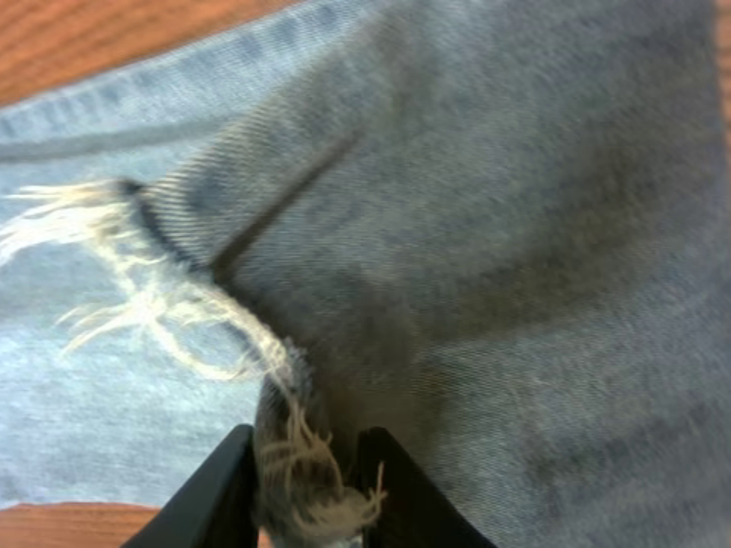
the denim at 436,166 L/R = Right.
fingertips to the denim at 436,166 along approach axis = 3.0 inches.
